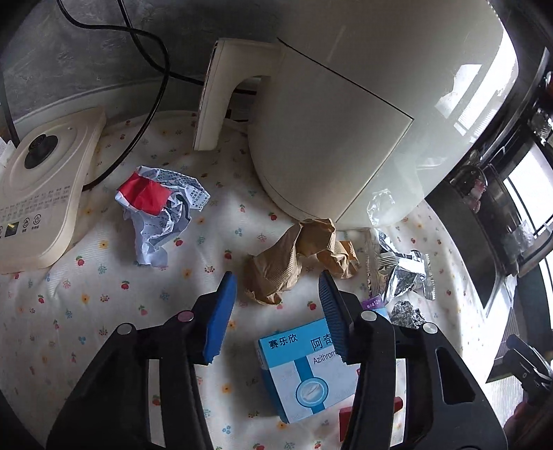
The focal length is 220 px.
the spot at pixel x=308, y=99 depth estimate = 122 mm
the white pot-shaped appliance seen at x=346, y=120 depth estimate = 112 mm
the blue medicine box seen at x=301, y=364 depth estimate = 113 mm
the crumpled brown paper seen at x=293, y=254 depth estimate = 135 mm
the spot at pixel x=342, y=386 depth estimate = 109 mm
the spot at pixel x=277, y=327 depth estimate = 144 mm
